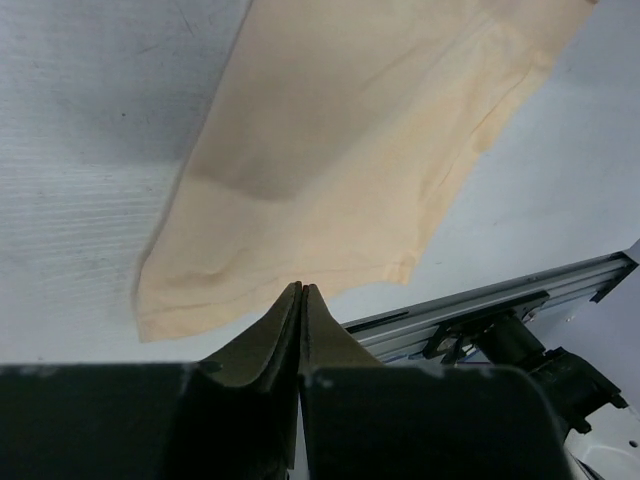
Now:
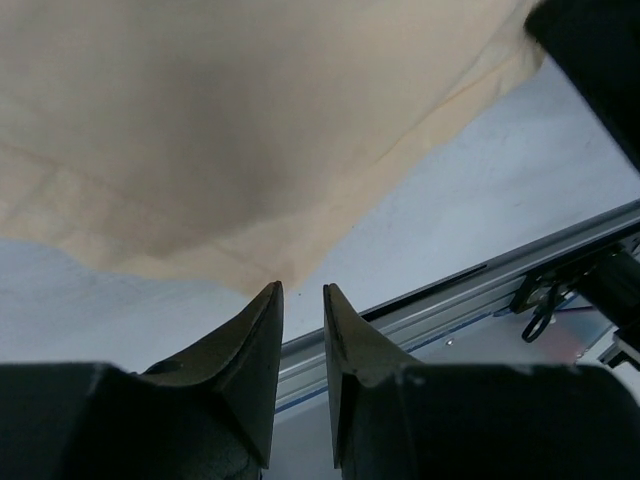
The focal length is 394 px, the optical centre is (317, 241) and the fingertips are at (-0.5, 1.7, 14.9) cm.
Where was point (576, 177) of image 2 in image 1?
[486, 249]
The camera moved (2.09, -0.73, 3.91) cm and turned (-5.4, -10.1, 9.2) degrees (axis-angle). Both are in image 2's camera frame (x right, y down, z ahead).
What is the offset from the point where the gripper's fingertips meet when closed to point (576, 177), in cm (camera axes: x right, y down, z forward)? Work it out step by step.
Same point in image 1: (486, 249)
Lens distortion: small
Without the rotation = (486, 249) rotated by (5.4, 10.1, -9.2) degrees = (573, 175)
Disparity in x = 573 - 576 = -3 px, too small to triangulate
Estimated depth: about 28.0 cm
Right of the camera: about 18.7 cm
Down from the camera: about -4.6 cm
From the fingertips = (right, down, depth) - fingertips = (18.7, -4.6, 28.0) - (-0.5, 1.7, 14.9) = (19.2, -6.3, 13.1) cm
Would closing now pinch that exact spot? no
